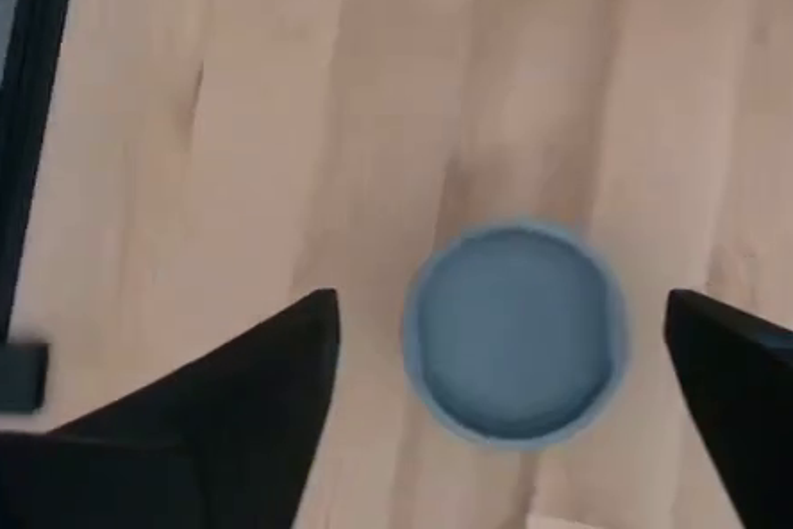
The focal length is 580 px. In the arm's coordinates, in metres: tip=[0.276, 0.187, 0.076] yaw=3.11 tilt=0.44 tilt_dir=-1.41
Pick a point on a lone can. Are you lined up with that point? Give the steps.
Lone can: at (513, 329)
Spot straight below the gripper: (511, 293)
Gap right in the image ≈ 0.000 m
Gap up in the image ≈ -0.010 m
Image right, in the arm's axes = (cos(yaw), sin(yaw)) = (cos(3.11), sin(3.11)) = (-1.000, 0.032)
Image up, in the arm's axes = (-sin(yaw), cos(yaw)) = (-0.032, -1.000)
Move = gap right × image right + gap up × image up = 0.000 × (-1.000, 0.032) + (-0.010) × (-0.032, -1.000) = (0.000, 0.010) m
New position = tip + move = (0.276, 0.187) + (0.000, 0.010) = (0.276, 0.197) m
Length of the move = √(0.000² + 0.010²) = 0.010 m
Lined up (within 0.02 m)? 0.010 < 0.02, so yes
